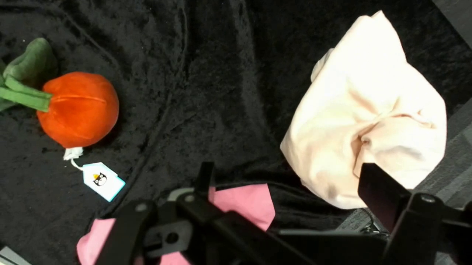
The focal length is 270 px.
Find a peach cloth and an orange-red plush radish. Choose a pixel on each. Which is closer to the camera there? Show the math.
Peach cloth: pixel (368, 106), depth ≈ 30.2 cm
Orange-red plush radish: pixel (79, 110), depth ≈ 26.6 cm
Depths: 26.6 < 30.2
Closer to the camera: orange-red plush radish
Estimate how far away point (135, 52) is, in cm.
32.4
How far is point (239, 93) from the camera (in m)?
0.339
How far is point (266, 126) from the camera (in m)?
0.346
